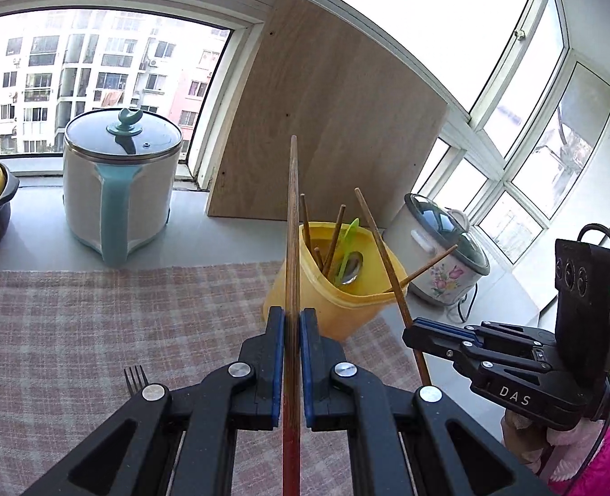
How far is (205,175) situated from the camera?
497mm

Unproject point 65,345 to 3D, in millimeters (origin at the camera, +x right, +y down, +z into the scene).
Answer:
(-249, 105, 194)

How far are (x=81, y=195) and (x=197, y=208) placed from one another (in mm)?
237

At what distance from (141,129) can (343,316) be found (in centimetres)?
33.3

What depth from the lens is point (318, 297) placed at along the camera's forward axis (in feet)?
0.853

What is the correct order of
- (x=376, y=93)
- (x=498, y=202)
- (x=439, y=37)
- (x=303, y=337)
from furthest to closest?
1. (x=498, y=202)
2. (x=439, y=37)
3. (x=376, y=93)
4. (x=303, y=337)

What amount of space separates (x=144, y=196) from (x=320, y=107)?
0.328m

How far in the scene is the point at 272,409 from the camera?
6.7 centimetres

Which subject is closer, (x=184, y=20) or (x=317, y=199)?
(x=184, y=20)

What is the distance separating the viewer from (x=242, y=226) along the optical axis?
0.489 meters

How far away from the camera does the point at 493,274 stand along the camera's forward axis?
43.03 inches

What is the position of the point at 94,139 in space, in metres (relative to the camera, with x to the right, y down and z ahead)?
(-0.238, -0.124, 0.229)

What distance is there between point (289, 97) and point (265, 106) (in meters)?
0.046

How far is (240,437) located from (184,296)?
0.185 m

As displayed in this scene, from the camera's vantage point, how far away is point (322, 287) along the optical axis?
0.826ft

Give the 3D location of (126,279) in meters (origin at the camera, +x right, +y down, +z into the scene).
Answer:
(-0.225, 0.041, 0.294)

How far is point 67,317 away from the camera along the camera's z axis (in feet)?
0.708

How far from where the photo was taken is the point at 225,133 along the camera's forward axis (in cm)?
40.3

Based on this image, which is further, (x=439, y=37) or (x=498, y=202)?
(x=498, y=202)

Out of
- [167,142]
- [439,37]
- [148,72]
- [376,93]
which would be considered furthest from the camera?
[439,37]

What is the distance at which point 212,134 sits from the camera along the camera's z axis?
1.487 feet

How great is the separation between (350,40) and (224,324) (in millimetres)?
496

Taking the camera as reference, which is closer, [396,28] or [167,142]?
[167,142]
